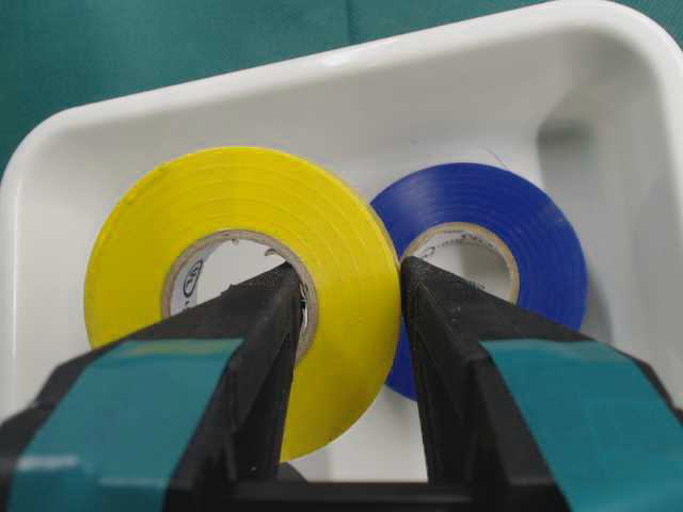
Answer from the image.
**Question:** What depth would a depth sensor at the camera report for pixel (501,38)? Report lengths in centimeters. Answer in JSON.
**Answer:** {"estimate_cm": 18.9}

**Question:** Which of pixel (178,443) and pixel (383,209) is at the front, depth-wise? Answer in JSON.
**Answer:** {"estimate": "pixel (178,443)"}

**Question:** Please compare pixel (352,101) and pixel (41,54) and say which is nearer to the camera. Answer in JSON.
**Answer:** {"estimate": "pixel (352,101)"}

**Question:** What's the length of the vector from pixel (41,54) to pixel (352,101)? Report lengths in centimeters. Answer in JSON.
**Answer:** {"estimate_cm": 16.0}

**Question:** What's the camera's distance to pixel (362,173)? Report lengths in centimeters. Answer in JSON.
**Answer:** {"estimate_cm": 23.8}

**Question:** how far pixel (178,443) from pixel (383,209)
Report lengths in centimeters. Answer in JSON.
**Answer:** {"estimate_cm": 14.8}

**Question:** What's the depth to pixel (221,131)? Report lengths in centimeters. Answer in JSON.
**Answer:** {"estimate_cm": 22.6}

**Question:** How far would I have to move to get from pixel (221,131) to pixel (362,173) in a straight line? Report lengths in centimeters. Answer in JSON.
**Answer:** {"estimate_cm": 5.0}

